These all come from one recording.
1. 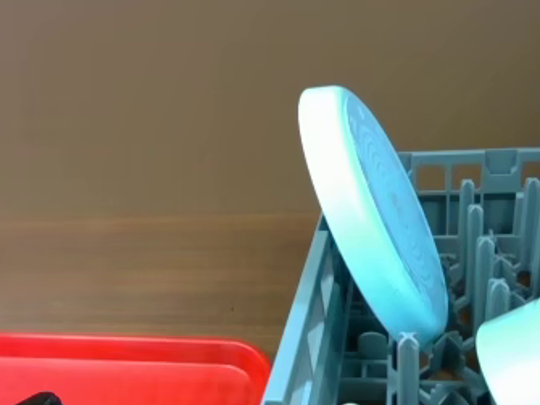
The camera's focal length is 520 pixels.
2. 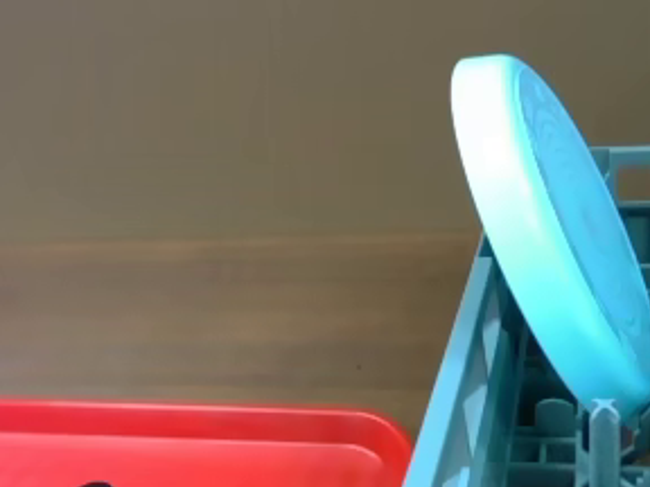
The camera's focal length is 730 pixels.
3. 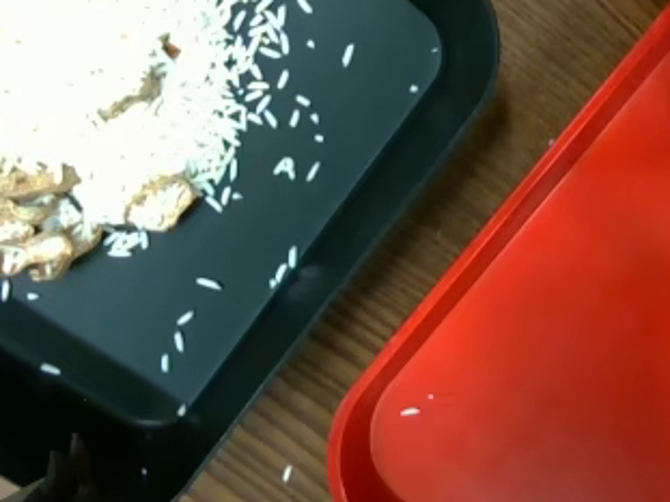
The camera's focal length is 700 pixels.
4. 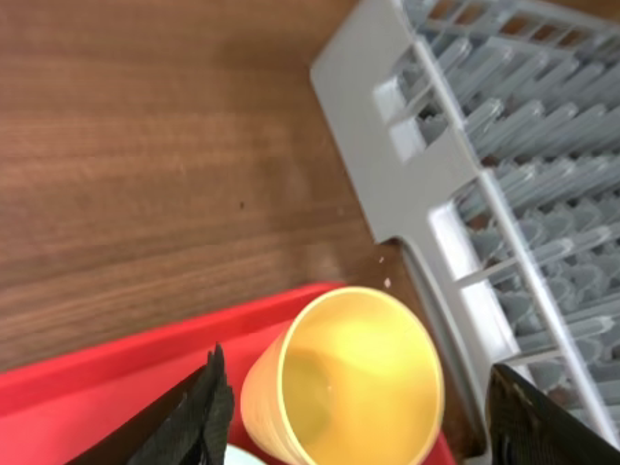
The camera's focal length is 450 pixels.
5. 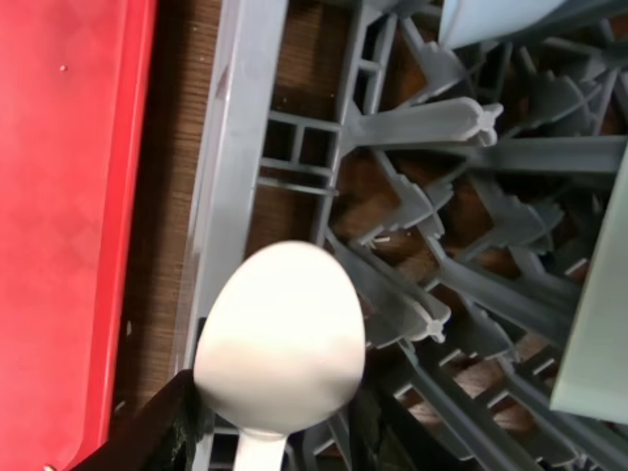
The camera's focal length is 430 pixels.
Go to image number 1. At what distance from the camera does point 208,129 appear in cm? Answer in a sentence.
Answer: The camera is 61.4 centimeters from point 208,129.
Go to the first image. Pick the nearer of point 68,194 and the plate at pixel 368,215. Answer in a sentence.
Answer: The plate at pixel 368,215 is closer to the camera.
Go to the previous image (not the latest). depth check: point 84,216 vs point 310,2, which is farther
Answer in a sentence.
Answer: The farther one is point 310,2.
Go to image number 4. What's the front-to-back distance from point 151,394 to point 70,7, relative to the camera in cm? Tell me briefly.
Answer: Estimated 6.9 centimeters.
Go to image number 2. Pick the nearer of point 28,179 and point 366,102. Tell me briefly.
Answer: Looks like point 366,102.
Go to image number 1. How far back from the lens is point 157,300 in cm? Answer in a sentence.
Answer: That's 49.5 centimeters.
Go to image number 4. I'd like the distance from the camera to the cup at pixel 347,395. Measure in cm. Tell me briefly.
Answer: Looks like 22.9 centimeters.
